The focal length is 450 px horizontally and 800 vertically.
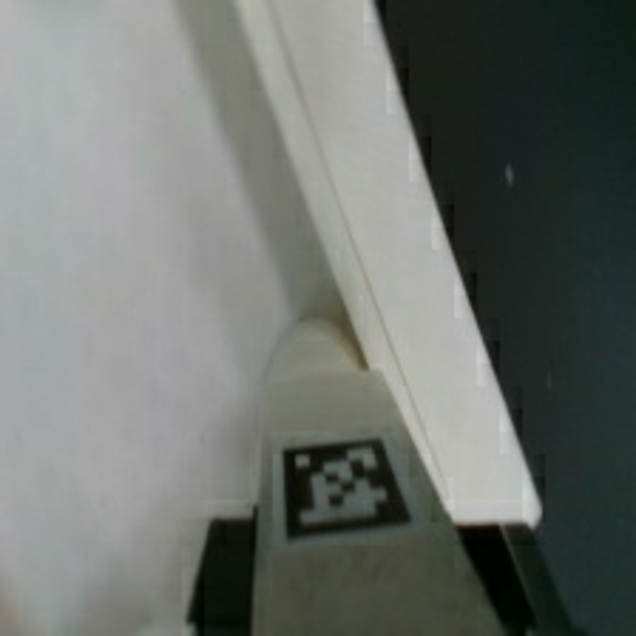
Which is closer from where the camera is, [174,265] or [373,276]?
[373,276]

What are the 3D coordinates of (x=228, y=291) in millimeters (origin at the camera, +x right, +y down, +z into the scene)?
(-29, -4, 138)

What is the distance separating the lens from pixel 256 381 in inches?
5.57

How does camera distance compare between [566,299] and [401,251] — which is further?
[566,299]

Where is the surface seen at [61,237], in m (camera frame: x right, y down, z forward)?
(-0.077, -0.013, 0.132)

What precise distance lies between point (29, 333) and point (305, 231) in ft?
0.277

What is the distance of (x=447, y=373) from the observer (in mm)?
119

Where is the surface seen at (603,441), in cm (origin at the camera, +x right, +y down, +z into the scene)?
(9.8, 2.5, 15.7)

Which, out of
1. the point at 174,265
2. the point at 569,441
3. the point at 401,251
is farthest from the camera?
the point at 569,441

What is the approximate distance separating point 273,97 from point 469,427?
7.1 centimetres

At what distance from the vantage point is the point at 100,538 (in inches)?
5.69

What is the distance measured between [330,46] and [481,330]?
0.076 m

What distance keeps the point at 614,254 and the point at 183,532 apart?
0.496 ft

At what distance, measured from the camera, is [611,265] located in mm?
150

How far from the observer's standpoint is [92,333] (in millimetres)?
137

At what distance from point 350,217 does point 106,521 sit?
9.7 cm

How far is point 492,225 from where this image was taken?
14.4cm

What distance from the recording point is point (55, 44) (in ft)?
0.413

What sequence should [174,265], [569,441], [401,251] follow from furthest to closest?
1. [569,441]
2. [174,265]
3. [401,251]

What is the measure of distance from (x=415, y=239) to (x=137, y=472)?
0.313 feet

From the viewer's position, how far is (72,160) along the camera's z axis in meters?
0.130

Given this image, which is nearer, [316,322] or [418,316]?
[418,316]

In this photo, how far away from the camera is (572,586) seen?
0.534 ft
